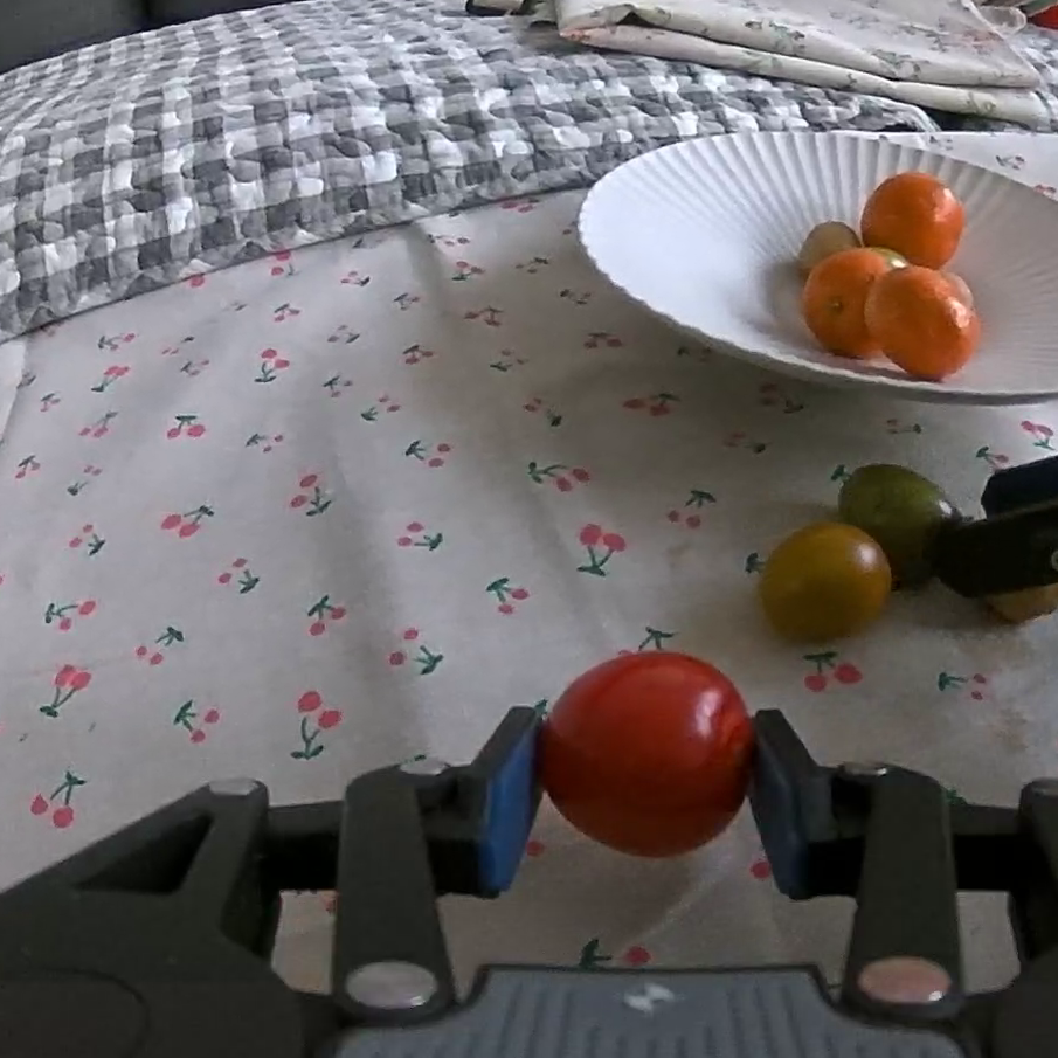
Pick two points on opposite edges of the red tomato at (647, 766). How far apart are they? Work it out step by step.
Physical span ≈ 3.3 cm
Edge pixels: (647, 651), (647, 857)
Span in the image = 857 - 651 = 206 px
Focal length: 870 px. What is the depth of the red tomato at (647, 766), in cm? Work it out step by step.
Depth = focal length * physical span / span in the image = 870 * 3.3 / 206 = 13.9 cm
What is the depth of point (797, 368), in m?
0.220
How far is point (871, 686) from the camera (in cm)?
19.9
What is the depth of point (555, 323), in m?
0.312
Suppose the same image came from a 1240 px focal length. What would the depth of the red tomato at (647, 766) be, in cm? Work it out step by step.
Depth = focal length * physical span / span in the image = 1240 * 3.3 / 206 = 19.9 cm
